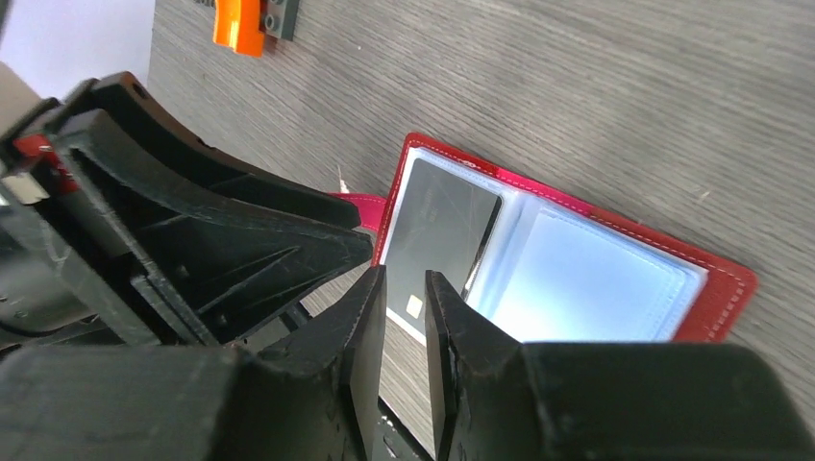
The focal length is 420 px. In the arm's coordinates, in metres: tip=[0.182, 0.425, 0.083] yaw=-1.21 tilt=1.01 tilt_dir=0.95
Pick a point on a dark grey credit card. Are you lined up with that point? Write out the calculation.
Dark grey credit card: pixel (448, 211)
Where the gripper would land if it went straight down: (483, 259)
Gap right in the image ≈ -0.020 m
Gap up in the image ≈ 0.021 m
Image right, in the arm's axes = (cos(yaw), sin(yaw)) = (cos(-1.21), sin(-1.21)) = (0.353, -0.936)
Image up, in the arm's axes = (-sin(yaw), cos(yaw)) = (0.936, 0.353)
Move = gap right × image right + gap up × image up = -0.020 × (0.353, -0.936) + 0.021 × (0.936, 0.353) = (0.013, 0.026) m
Goal = tip + move = (0.182, 0.425) + (0.013, 0.026) = (0.195, 0.451) m
Length of the move = √(0.013² + 0.026²) = 0.029 m
Lined up (within 0.02 m)? 0.029 ≥ 0.02, so no
